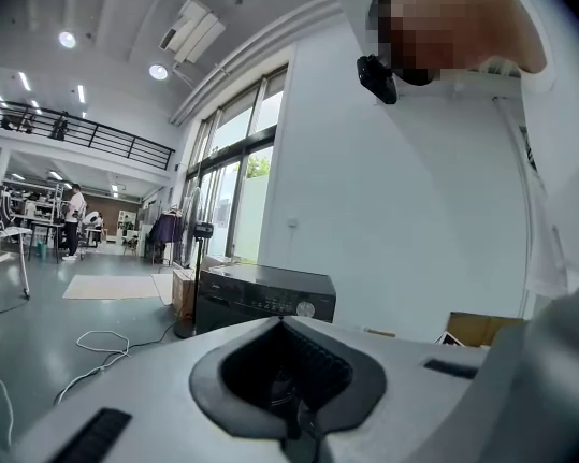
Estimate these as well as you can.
Q: Give me the range from the camera to the spot at (363, 100). Round it.
A: ~127 cm
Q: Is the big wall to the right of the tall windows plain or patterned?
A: Plain
Q: Which lies at the greater depth: the spot at (225, 271) or the spot at (158, 189)?
A: The spot at (158, 189)
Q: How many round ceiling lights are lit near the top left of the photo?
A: Two
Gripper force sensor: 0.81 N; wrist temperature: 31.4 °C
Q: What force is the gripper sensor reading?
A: The gripper force sensor reads 0.81 N.
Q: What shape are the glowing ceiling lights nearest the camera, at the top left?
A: They are round.
Q: From the camera's point of view, is the machine at pixel (260, 295) more than 40 cm away?
A: Yes
Q: Estimate the distance from the camera to the spot at (133, 162). Round it.
A: ~350 cm
